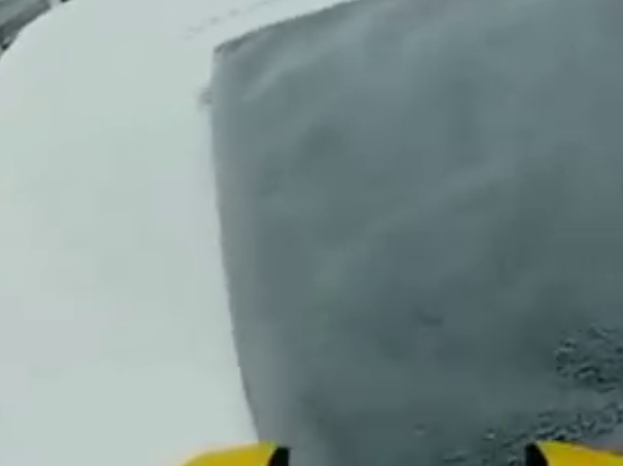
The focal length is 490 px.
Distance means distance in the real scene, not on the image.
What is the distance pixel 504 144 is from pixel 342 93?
0.106 meters

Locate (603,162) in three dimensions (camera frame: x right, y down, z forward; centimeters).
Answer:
(12.8, -3.2, 18.7)

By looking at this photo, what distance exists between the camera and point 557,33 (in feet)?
0.866

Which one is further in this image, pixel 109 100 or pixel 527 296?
pixel 109 100

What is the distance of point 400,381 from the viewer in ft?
0.516

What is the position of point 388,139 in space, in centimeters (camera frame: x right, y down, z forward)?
(3.8, -4.7, 24.0)

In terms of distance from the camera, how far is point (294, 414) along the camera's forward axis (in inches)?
6.40

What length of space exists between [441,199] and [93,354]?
0.176m

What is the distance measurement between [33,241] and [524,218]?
0.298 metres

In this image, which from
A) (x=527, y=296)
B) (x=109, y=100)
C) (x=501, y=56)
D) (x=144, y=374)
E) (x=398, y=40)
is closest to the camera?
(x=527, y=296)

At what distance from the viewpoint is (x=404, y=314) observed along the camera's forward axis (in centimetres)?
17.4

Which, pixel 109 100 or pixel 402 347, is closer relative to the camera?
pixel 402 347

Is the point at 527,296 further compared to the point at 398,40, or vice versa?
the point at 398,40

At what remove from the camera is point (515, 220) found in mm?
183

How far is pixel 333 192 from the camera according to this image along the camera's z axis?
0.227 m

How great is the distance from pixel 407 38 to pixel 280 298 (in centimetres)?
20.4

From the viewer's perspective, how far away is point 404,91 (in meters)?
0.264

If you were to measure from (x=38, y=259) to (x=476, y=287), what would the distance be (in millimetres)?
261

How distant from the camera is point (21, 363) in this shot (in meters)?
0.225

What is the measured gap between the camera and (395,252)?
19.3cm

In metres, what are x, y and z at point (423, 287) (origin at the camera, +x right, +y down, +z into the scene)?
(0.041, 0.020, 0.178)

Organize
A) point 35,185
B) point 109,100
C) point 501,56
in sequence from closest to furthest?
point 501,56 → point 35,185 → point 109,100

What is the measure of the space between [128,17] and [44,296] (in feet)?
1.509
